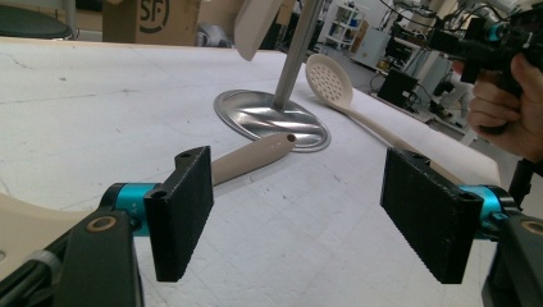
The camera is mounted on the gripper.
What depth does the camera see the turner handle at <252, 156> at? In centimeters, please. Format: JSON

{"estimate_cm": 23.5}

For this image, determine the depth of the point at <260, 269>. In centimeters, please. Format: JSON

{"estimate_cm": 16.0}

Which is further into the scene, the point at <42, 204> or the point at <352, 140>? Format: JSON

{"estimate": "point at <352, 140>"}

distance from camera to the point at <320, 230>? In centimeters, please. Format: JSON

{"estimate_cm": 20.4}

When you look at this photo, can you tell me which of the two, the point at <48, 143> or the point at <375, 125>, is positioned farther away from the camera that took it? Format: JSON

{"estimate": "point at <375, 125>"}

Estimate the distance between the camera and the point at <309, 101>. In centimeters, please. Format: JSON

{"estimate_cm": 44.6}

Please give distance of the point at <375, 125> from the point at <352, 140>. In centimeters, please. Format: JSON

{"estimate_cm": 5.8}

